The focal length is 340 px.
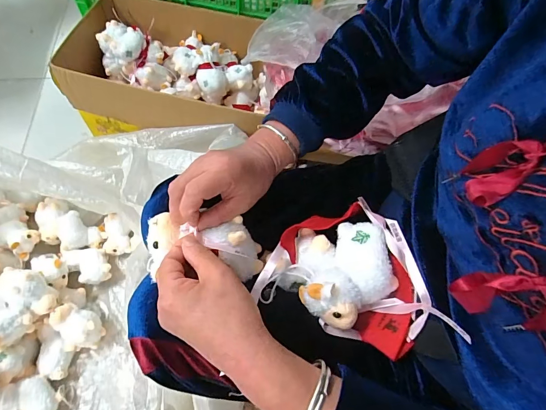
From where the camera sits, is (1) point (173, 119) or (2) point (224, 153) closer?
(2) point (224, 153)

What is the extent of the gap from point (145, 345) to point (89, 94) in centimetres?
62.7

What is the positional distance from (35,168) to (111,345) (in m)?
0.41

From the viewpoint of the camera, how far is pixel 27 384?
62.8 cm

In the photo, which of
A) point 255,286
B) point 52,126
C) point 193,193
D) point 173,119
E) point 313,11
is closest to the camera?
point 193,193

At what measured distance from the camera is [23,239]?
712mm

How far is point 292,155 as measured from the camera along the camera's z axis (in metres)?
0.40

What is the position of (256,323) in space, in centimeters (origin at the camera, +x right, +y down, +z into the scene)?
(-1.5, 9.4, 27.8)

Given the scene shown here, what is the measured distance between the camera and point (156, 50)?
2.622ft

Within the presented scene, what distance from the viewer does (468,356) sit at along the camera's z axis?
29.2cm

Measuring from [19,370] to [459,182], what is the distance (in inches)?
31.42

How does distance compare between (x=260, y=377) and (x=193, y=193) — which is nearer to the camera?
(x=260, y=377)

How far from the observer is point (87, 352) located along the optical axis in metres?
0.71

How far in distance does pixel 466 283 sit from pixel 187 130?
61.9cm

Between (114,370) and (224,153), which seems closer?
(224,153)

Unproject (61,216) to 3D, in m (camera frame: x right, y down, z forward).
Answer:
(-0.500, 0.026, 0.758)

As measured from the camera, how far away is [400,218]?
396mm

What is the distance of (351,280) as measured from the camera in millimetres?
351

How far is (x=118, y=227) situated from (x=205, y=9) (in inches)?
22.80

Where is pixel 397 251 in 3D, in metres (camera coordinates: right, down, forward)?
(0.126, 0.047, 0.370)

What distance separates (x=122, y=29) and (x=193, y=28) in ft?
0.59

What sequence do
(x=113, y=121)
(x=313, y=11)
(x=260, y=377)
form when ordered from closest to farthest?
(x=260, y=377)
(x=313, y=11)
(x=113, y=121)

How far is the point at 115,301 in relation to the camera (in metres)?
0.77
